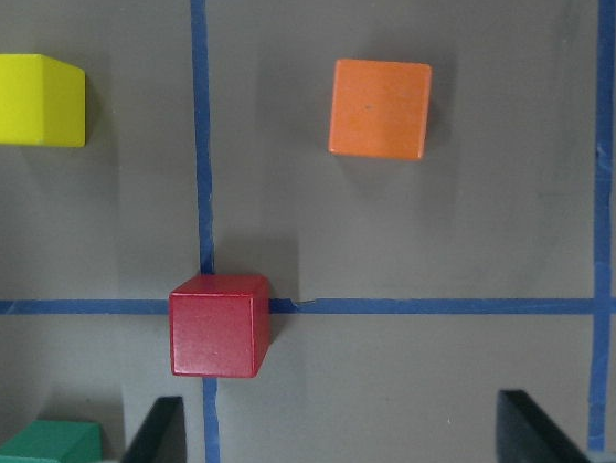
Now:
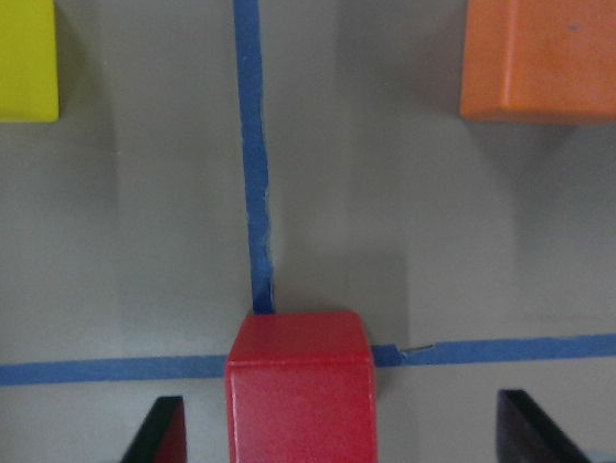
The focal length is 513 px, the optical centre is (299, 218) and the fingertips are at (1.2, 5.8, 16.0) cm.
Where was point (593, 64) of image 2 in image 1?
[379, 128]
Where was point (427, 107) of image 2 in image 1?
[311, 145]
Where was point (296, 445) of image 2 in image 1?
[209, 347]
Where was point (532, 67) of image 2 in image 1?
[344, 129]
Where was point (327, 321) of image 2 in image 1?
[244, 278]
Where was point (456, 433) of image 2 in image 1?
[330, 360]
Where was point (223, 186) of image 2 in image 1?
[184, 191]
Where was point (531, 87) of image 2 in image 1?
[343, 140]
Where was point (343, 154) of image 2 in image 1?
[259, 174]
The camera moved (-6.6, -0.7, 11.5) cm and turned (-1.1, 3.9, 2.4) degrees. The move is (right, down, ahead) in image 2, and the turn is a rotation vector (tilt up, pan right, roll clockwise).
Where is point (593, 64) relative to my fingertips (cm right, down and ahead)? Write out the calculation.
Same point in image 1: (379, 128)
Lens distortion: small
With the camera's turn undone = (379, 128) rotated by (1.1, -3.9, -2.4) degrees = (340, 116)
Shift in x = 340 - 593 = -253 px
Pixels from centre = 340 - 299 = 41 px
Depth = (focal length × move right - pixels from centre × move ahead) / shift = (513 × (-6.6) - 41 × 11.5) / (-253) = (-3385.8 - 471.5) / (-253) = -3857.3 / (-253) = 15.2 cm
Right of the camera = (x - centre x) × depth / focal length = (593 - 299) × 15.2 / 513 = 8.7 cm
Down from the camera = (y - centre y) × depth / focal length = (64 - 218) × 15.2 / 513 = -4.6 cm
From the fingertips = (right, down, depth) - fingertips = (8.7, -4.6, 15.2) - (1.2, 5.8, 16.0) = (7.5, -10.4, -0.8) cm
Is that point where the fingertips would close? no
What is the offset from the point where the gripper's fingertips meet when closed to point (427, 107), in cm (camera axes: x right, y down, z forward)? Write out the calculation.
Same point in image 1: (311, 145)
Lens distortion: small
With the camera's turn undone = (311, 145) rotated by (1.1, -3.9, -2.4) degrees = (273, 135)
Shift in x = 273 - 427 = -154 px
Pixels from centre = 273 - 299 = -26 px
Depth = (focal length × move right - pixels from centre × move ahead) / shift = (513 × (-6.6) - (-26) × 11.5) / (-154) = (-3385.8 - (-299)) / (-154) = -3086.8 / (-154) = 20.0 cm
Right of the camera = (x - centre x) × depth / focal length = (427 - 299) × 20.0 / 513 = 5.0 cm
Down from the camera = (y - centre y) × depth / focal length = (107 - 218) × 20.0 / 513 = -4.3 cm
From the fingertips = (right, down, depth) - fingertips = (5.0, -4.3, 20.0) - (1.2, 5.8, 16.0) = (3.8, -10.1, 4.0) cm
Is that point where the fingertips would close? no
